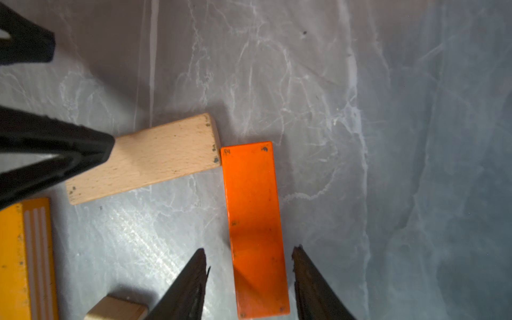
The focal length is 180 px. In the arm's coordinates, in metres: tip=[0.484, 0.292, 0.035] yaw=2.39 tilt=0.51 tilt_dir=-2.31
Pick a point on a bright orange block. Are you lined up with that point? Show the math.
Bright orange block: pixel (254, 222)
Where the gripper would land: (251, 255)
Offset right in the image ≈ 0.002 m
Offset up in the image ≈ 0.017 m
Image right, in the arm's axes = (cos(yaw), sin(yaw)) = (cos(2.39), sin(2.39)) = (-0.731, 0.683)
Image up, in the arm's axes = (-sin(yaw), cos(yaw)) = (-0.683, -0.731)
Move = offset right × image right + offset up × image up = 0.002 × (-0.731, 0.683) + 0.017 × (-0.683, -0.731) = (-0.013, -0.011) m
Goal = tip + move = (0.484, 0.292) + (-0.013, -0.011) = (0.471, 0.281) m
Distance to move = √((-0.013)² + (-0.011)²) = 0.017 m
Lined up (within 0.02 m)? 0.017 < 0.02, so yes
